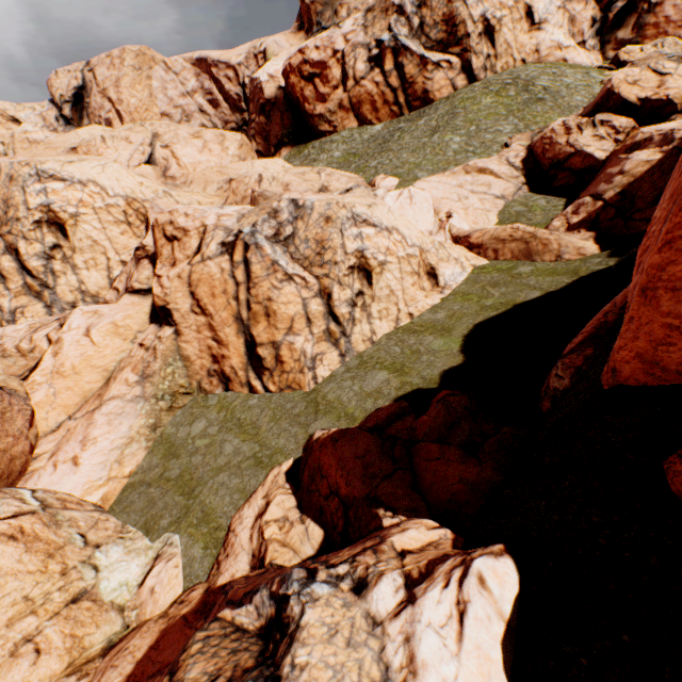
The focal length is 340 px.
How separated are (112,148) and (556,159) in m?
47.6

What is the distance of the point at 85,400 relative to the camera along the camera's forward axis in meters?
17.8

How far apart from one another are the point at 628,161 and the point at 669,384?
68.9 feet

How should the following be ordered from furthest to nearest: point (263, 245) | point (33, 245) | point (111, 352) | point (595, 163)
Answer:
point (33, 245)
point (595, 163)
point (111, 352)
point (263, 245)

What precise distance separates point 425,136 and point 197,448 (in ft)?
127

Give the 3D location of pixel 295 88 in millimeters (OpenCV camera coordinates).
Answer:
(-6695, -37253, 50406)

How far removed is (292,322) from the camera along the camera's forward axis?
16062mm

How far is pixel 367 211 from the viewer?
1712cm

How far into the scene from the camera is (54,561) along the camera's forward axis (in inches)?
411

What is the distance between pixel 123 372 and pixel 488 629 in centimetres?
1887

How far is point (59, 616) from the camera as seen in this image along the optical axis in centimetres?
925

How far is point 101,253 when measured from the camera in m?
28.0

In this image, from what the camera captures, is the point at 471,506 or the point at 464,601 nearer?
the point at 464,601

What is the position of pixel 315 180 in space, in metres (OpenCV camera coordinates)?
(-2.33, -14.90, 31.69)

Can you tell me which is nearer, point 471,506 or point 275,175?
point 471,506

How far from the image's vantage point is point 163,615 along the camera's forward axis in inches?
372

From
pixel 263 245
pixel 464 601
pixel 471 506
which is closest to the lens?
pixel 464 601

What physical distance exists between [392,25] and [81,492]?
57.7 metres

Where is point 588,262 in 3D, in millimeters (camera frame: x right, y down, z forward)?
(11943, -3775, 16438)

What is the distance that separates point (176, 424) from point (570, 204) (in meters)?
28.0

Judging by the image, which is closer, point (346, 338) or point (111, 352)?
point (346, 338)

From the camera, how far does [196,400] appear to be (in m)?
18.2

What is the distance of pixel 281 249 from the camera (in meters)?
17.0
